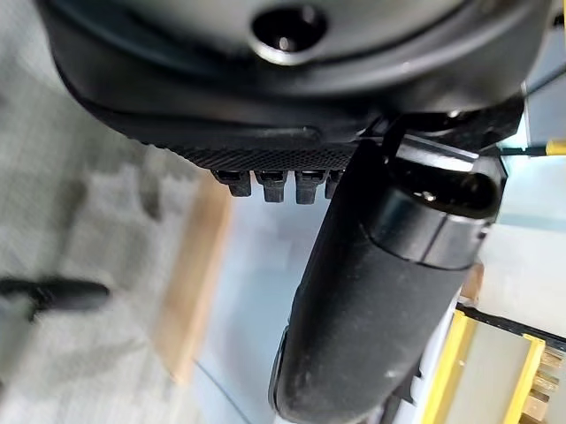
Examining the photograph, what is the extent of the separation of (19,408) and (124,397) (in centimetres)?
18.5

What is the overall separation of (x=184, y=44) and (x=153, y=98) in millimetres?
13

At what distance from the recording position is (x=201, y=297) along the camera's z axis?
0.502 metres

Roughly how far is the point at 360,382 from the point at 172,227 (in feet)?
1.961

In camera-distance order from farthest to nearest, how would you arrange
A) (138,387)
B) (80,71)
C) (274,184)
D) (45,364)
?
(138,387) → (45,364) → (274,184) → (80,71)

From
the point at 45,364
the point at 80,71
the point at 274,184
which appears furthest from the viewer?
the point at 45,364

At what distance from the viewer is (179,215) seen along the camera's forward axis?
59.5cm

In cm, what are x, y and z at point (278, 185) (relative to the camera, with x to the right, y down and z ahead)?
(-1.1, -2.2, 15.4)

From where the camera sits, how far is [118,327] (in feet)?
1.835

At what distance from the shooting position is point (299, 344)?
7.1 cm

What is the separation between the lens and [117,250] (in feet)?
1.739

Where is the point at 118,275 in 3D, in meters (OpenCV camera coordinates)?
(-0.364, 0.105, 0.540)

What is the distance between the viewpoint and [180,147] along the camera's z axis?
6.7 cm

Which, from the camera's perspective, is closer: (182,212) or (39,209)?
(39,209)

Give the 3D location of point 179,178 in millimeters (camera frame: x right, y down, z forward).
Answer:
(-257, -97, 579)

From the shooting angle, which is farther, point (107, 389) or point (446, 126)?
point (107, 389)

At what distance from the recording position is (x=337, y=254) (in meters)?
0.060

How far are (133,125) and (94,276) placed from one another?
23.37 inches

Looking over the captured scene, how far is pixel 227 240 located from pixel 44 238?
12.24 inches

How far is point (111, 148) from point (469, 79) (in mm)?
593

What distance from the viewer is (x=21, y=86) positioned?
40.0 centimetres

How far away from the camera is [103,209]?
1.650ft

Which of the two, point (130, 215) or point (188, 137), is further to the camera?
point (130, 215)
